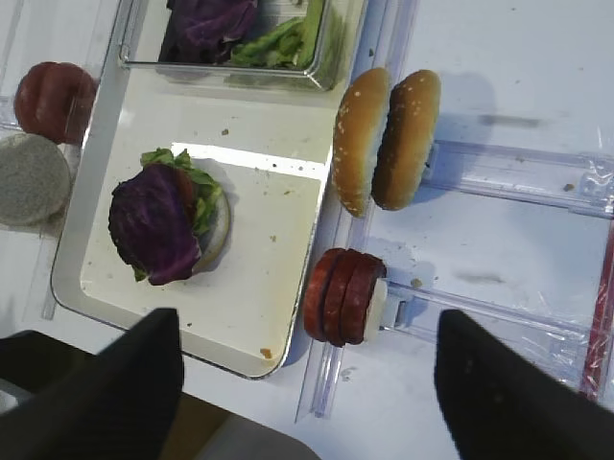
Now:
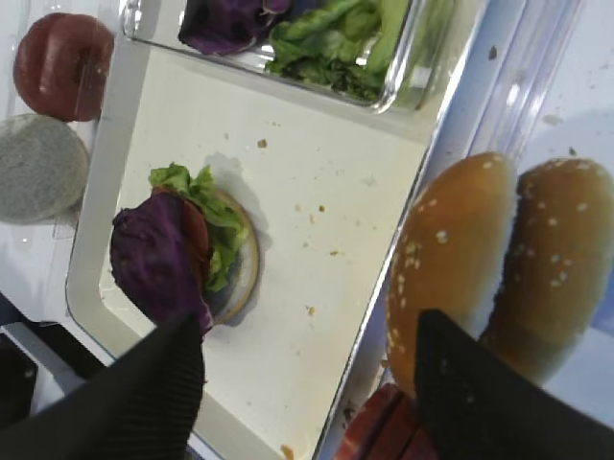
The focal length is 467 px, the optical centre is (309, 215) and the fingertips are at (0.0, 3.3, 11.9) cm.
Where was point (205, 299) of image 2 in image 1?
[194, 235]
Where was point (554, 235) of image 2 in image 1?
[412, 94]
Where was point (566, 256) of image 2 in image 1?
[418, 100]
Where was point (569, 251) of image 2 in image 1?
[419, 97]
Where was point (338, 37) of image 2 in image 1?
[275, 54]
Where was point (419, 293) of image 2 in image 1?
[352, 120]
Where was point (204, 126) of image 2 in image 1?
[176, 129]
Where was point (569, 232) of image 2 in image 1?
[418, 90]
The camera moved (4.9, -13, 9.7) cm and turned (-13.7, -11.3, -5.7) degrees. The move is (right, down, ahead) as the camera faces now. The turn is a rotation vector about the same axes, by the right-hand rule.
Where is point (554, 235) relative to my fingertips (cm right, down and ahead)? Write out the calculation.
Same point in image 1: (412, 94)
Lens distortion: small
Without the rotation = (412, 94) rotated by (13.7, 11.3, 5.7) degrees = (551, -32)
Shift in y = -32 − 235 = -267 px
Pixels from centre = -32 − 215 = -247 px
Depth = (focal length × move down − pixels from centre × move ahead) ÷ shift = (467 × (-13) − (-247) × 9.7) ÷ (-267) = (-6071 − (-2395.9)) ÷ (-267) = -3675.1 ÷ (-267) = 13.8 cm
Right of the camera = (x − centre x) × depth ÷ focal length = (554 − 309) × 13.8 ÷ 467 = 7.2 cm
Down from the camera = (y − centre y) × depth ÷ focal length = (235 − 215) × 13.8 ÷ 467 = 0.6 cm
Offset = (right, down, depth) − fingertips = (7.2, 0.6, 13.8) − (0.0, 3.3, 11.9) = (7.2, -2.7, 1.9) cm
Would closing now pinch that exact spot? no
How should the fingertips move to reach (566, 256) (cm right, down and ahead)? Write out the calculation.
Same point in image 1: (418, 100)
Lens distortion: small
Without the rotation = (418, 100) rotated by (13.7, 11.3, 5.7) degrees = (557, -24)
Shift in y = -24 − 256 = -280 px
Pixels from centre = -24 − 215 = -239 px
Depth = (focal length × move down − pixels from centre × move ahead) ÷ shift = (467 × (-13) − (-239) × 9.7) ÷ (-280) = (-6071 − (-2318.3)) ÷ (-280) = -3752.7 ÷ (-280) = 13.4 cm
Right of the camera = (x − centre x) × depth ÷ focal length = (566 − 309) × 13.4 ÷ 467 = 7.4 cm
Down from the camera = (y − centre y) × depth ÷ focal length = (256 − 215) × 13.4 ÷ 467 = 1.2 cm
Offset = (right, down, depth) − fingertips = (7.4, 1.2, 13.4) − (0.0, 3.3, 11.9) = (7.4, -2.1, 1.5) cm
Would closing now pinch that exact spot? no
